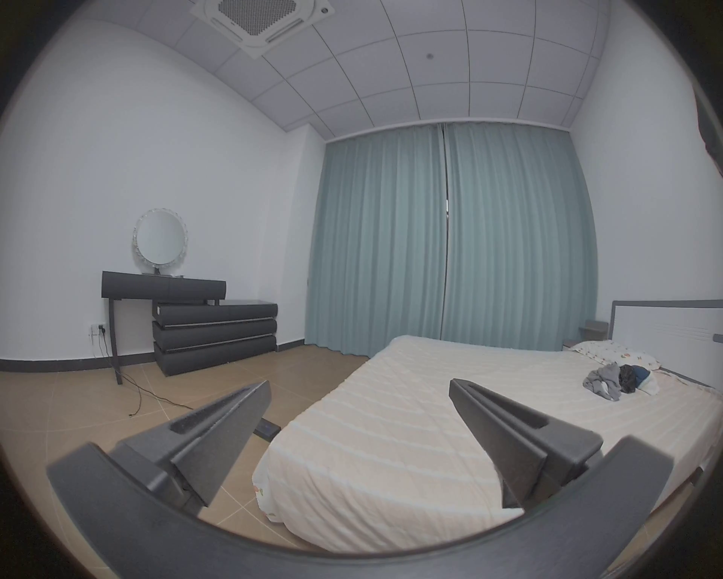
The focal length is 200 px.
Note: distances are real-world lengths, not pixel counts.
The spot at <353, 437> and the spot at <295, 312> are 206.5 cm apart.
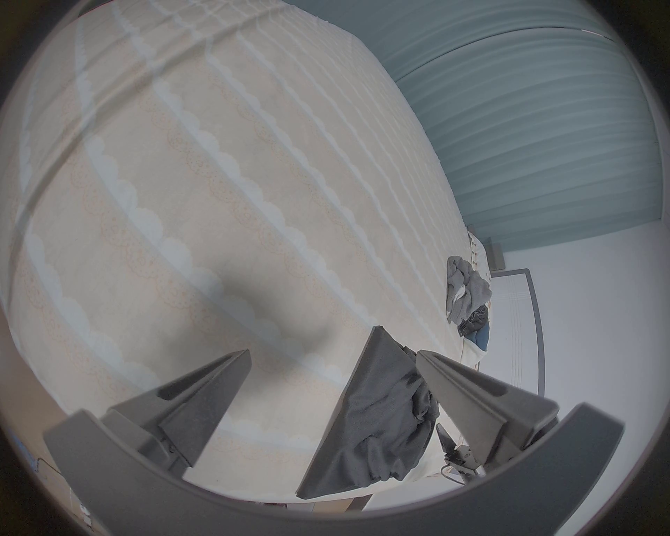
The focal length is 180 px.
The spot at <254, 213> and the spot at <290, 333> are 10.3 cm apart.
